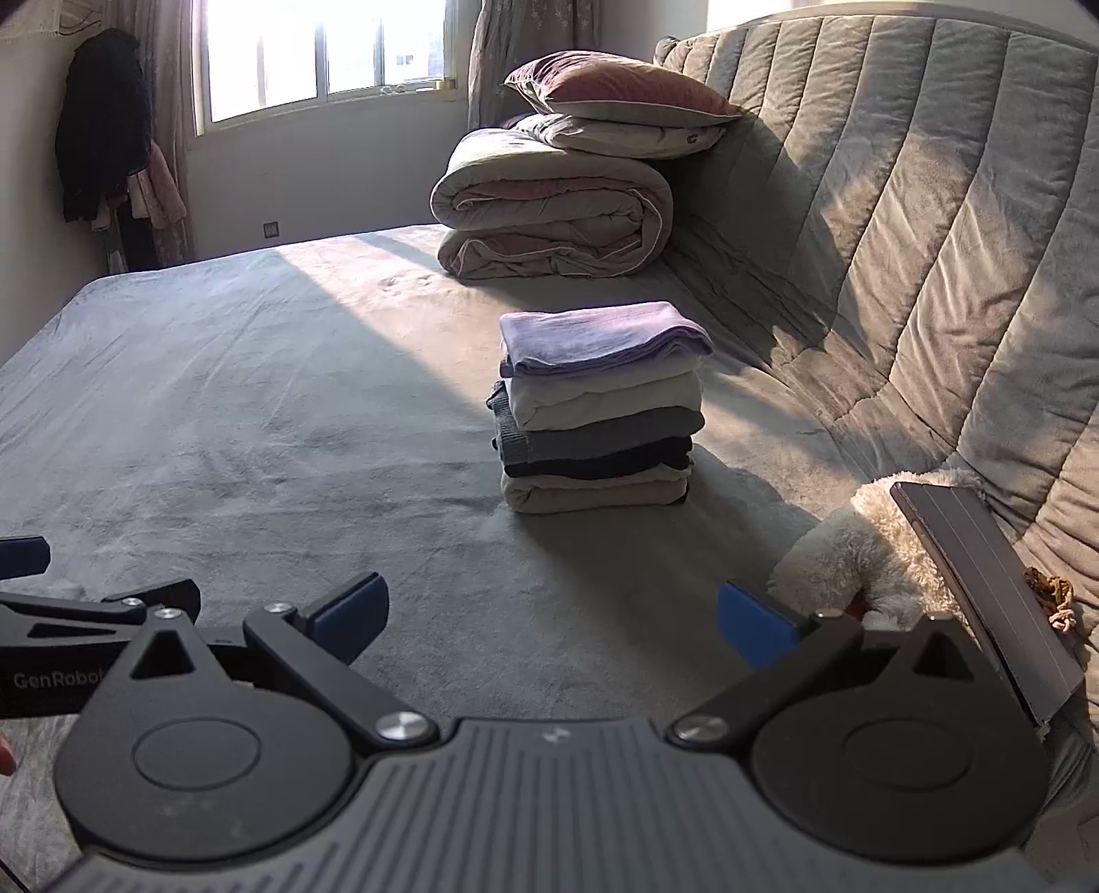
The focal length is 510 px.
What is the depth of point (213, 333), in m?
0.874
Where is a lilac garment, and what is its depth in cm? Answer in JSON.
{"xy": [574, 342], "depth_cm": 45.0}
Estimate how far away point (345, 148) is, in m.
2.046
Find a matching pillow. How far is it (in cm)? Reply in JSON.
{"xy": [589, 85], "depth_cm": 80.8}
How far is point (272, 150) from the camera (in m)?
1.944
